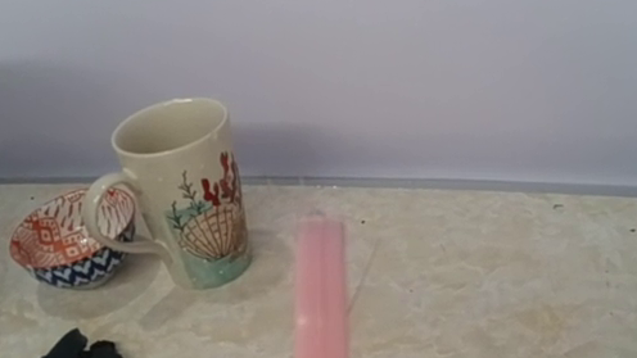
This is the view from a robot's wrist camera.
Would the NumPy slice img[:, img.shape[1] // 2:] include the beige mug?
no
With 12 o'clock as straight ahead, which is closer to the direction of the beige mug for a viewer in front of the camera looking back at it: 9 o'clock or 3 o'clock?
3 o'clock
